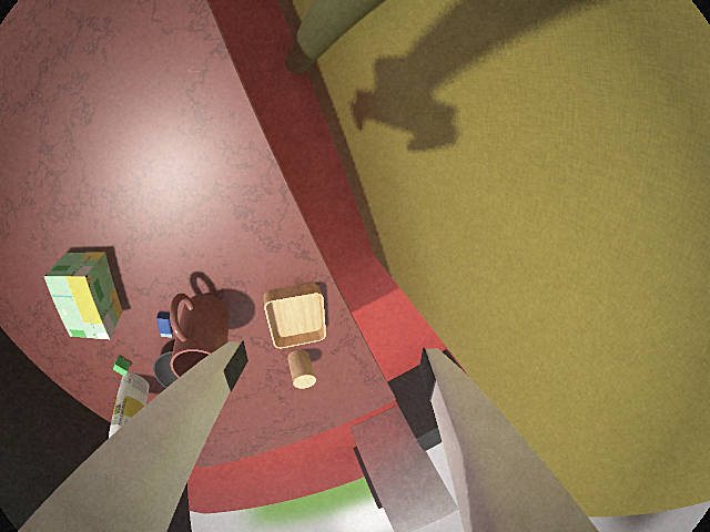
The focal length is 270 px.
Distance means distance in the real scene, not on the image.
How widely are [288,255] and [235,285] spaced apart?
88 millimetres

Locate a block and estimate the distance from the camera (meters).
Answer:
(121, 366), 0.318 meters

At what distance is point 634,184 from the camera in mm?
107

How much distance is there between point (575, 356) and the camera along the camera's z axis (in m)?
0.233

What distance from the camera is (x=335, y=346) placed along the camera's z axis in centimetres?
47.7

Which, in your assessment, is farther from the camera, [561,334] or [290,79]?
[290,79]

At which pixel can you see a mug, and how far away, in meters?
(198, 329), 0.279 meters

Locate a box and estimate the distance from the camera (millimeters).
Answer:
(84, 295), 207 millimeters

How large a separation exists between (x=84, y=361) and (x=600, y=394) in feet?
2.697

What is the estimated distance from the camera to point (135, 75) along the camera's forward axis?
0.554 ft

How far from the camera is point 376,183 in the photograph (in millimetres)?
691

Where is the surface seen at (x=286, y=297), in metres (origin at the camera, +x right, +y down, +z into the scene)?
(-0.094, 0.044, 0.358)

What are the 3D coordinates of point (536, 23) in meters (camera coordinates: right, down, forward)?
(0.136, -0.181, 0.106)

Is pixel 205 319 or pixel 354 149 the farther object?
pixel 354 149

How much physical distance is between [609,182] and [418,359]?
6.231ft

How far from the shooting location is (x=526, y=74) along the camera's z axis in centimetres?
14.9

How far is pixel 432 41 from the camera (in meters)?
0.219

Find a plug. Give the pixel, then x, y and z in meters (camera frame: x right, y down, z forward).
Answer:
(164, 324), at (-0.280, 0.086, 0.318)

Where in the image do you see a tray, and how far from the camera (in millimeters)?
(295, 315), 405 millimeters

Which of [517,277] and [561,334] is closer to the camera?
[561,334]

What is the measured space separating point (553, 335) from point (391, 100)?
43.0cm

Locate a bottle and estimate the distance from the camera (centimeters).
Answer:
(129, 400), 30.7 centimeters

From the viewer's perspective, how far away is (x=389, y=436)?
6.391 ft
